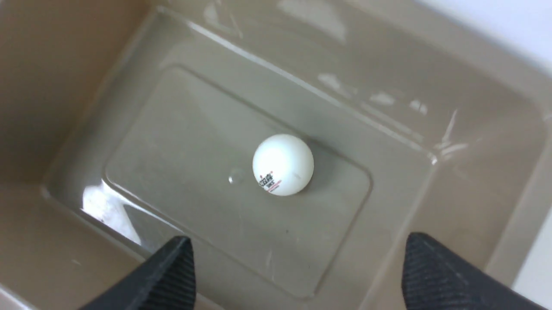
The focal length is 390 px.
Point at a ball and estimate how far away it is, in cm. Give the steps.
Position in the image: (282, 158)
Edges: (252, 164), (313, 164)
Size in the image = 313 − 252 = 61 px
Physical size ≈ 3.9 cm
Depth = focal length × physical size / size in the image = 390 × 3.9 / 61 = 24.9 cm
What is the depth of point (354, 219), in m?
0.268
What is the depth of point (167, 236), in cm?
27.1
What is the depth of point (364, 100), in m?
0.278
